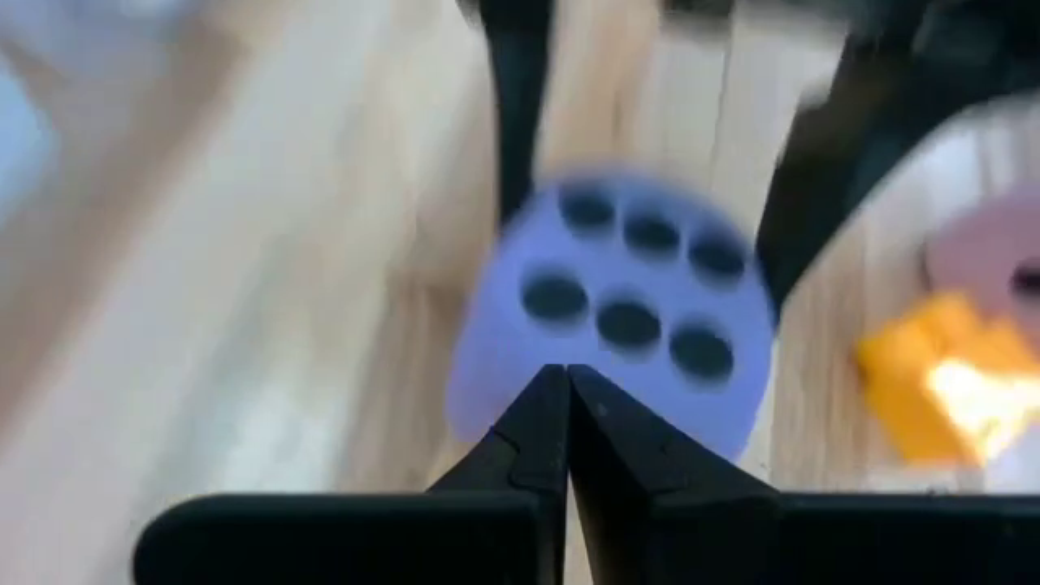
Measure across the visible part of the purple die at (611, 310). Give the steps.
Physical size ≈ 7.7 cm
Endpoints: (472, 300), (773, 322)
Apparent size = √((773 - 472)² + (322 - 300)²) = 302 px
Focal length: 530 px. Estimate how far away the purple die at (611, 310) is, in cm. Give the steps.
Depth = focal length × physical size / apparent size = 530 × 7.7 / 302 = 13.5 cm
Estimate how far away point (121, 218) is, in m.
0.195
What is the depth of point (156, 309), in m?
0.186
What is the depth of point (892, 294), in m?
0.258
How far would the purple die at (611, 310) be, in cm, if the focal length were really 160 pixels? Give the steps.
Depth = focal length × physical size / apparent size = 160 × 7.7 / 302 = 4.1 cm
